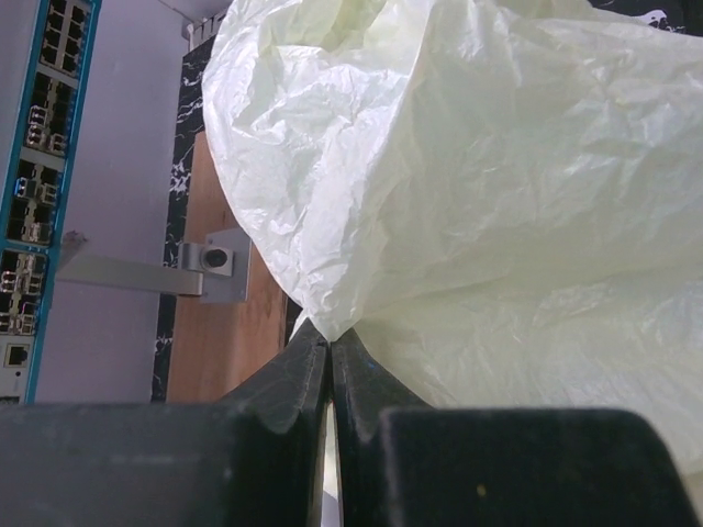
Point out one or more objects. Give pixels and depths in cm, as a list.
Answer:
- bag (538, 198): 16.4 cm

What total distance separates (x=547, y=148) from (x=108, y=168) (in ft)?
2.321

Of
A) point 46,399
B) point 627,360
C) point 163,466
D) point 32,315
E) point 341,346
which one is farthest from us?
point 46,399

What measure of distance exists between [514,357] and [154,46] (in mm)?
846

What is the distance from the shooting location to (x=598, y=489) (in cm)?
3.1

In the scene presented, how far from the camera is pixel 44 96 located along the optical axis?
0.342 m

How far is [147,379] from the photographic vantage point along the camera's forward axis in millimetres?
714

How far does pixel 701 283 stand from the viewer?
0.190m

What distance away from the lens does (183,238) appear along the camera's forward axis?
0.712 m

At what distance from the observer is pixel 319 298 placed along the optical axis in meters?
0.126

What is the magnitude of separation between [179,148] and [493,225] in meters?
0.734

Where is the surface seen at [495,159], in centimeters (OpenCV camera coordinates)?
(4.8, -3.5, 16.0)

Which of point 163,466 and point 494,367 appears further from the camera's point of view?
point 494,367

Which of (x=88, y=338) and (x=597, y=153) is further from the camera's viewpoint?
(x=88, y=338)

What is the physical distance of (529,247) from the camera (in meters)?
0.170

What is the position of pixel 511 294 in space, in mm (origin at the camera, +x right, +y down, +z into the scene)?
(61, 12, 182)

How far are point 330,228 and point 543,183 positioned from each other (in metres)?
0.081

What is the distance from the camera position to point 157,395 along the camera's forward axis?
0.697m
